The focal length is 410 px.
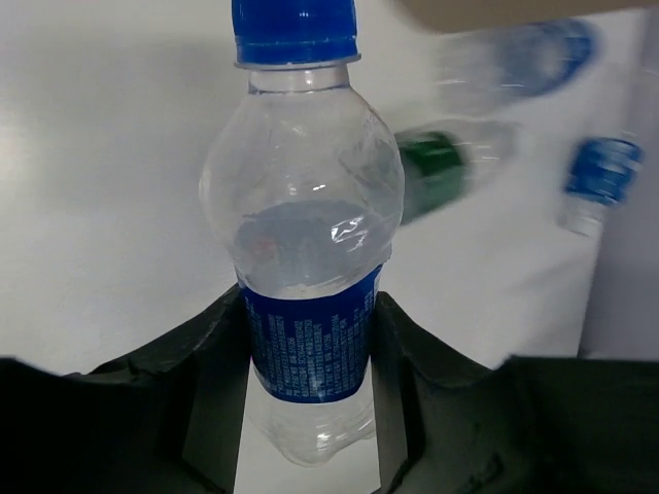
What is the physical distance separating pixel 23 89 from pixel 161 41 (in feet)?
0.252

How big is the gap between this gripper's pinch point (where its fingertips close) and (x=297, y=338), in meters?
0.041

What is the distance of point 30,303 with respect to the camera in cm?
23.2

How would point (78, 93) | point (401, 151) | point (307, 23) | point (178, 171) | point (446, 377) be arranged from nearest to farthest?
point (446, 377)
point (307, 23)
point (78, 93)
point (178, 171)
point (401, 151)

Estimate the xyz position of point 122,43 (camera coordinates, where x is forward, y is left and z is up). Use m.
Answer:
(0.226, 0.117, 0.117)

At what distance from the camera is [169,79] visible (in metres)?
0.243

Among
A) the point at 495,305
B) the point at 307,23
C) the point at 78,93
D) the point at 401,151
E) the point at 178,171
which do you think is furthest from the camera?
the point at 495,305

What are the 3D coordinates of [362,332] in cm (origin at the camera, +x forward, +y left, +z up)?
(11.9, -1.0, -2.4)

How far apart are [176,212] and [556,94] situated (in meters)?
0.445

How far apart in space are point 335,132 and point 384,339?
0.177ft

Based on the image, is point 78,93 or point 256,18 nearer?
point 256,18

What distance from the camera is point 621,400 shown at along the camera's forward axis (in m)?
0.031

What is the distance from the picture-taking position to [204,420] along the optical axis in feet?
0.285

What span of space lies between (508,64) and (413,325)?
1.213 ft

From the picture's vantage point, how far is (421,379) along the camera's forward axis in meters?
0.067

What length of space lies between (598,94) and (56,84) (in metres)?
0.590

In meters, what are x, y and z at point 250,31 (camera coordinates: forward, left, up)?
(0.093, 0.018, 0.051)

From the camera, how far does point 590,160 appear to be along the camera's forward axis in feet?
1.595

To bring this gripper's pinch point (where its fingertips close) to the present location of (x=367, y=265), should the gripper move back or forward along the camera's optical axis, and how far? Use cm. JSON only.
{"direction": "back", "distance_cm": 4.2}

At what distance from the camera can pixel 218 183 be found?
0.099 m

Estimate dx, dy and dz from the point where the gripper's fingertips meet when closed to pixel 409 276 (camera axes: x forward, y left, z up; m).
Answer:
(0.255, -0.086, -0.009)

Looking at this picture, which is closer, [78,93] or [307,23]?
[307,23]

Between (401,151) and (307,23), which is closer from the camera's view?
(307,23)

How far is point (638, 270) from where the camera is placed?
61.2 centimetres

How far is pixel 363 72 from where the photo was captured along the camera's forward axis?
1.040 ft

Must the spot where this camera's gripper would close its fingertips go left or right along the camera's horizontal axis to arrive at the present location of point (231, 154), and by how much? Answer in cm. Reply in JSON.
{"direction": "left", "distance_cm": 1.8}

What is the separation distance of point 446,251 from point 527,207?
5.71 inches
